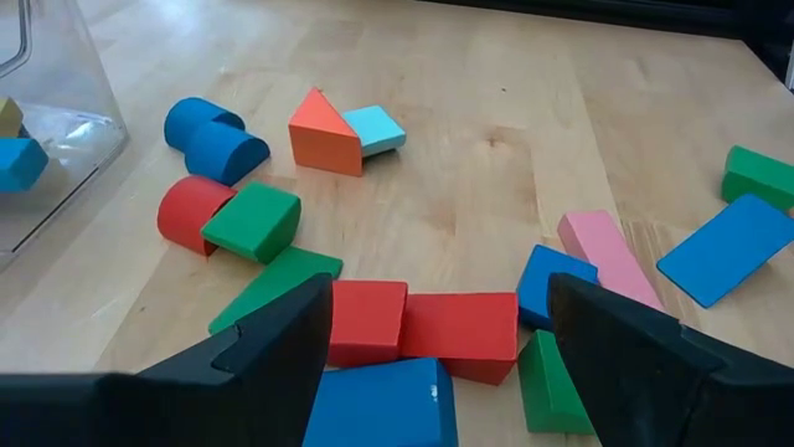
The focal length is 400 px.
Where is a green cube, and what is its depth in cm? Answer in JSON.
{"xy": [252, 227], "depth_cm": 18.2}
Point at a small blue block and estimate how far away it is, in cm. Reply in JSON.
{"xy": [379, 130], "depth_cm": 23.9}
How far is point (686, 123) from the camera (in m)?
0.300
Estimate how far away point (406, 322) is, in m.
0.166
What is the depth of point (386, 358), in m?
0.150
